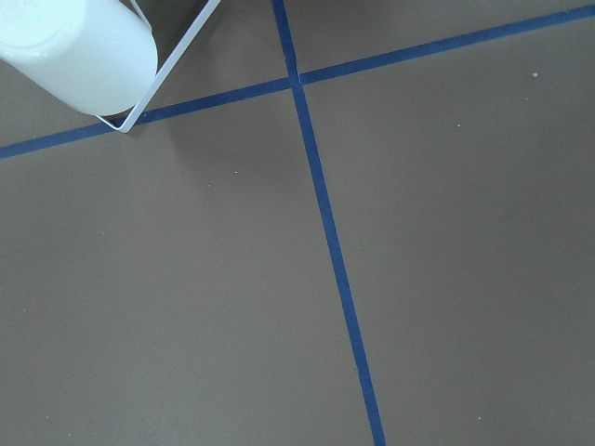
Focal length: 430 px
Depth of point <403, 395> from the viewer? 37 cm.
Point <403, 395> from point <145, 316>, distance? 23 cm.
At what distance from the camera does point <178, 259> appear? 37 cm.
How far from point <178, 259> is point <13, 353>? 17 cm.
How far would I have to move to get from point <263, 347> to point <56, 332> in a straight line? 18 cm.
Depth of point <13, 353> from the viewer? 38 cm.
